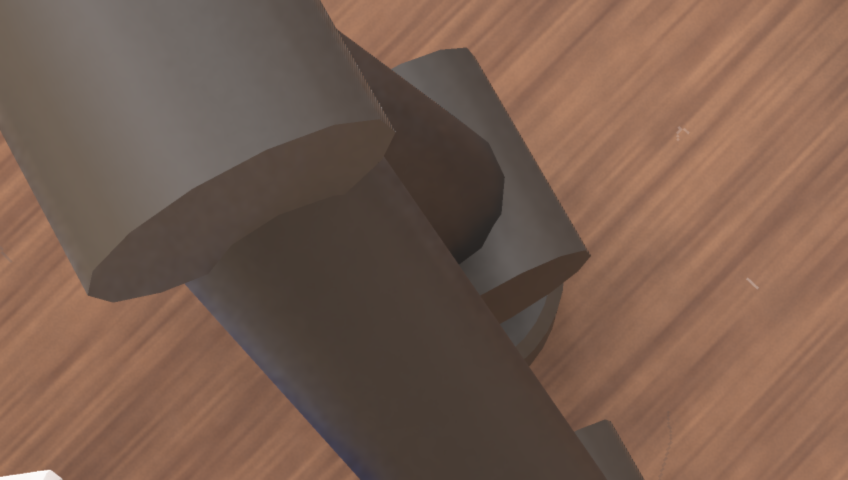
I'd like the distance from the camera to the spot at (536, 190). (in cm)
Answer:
57.6
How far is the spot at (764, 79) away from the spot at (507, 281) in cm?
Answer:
18.3
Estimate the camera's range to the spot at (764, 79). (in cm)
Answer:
71.0
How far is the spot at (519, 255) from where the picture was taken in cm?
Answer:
56.2
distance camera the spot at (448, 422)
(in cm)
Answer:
45.2
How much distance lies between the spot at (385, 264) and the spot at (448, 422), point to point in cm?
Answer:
5.2
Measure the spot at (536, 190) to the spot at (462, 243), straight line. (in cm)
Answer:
4.0
